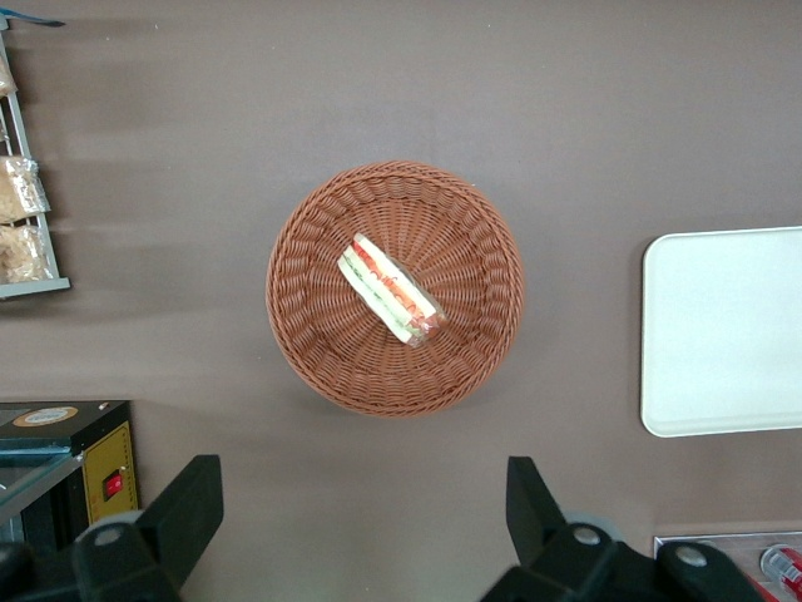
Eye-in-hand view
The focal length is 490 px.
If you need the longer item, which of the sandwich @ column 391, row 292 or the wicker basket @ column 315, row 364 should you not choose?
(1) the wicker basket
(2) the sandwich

(2)

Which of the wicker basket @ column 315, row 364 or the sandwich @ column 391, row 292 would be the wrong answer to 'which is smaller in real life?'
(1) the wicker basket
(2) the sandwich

(1)

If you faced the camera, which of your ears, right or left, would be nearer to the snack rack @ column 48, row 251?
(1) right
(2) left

(1)

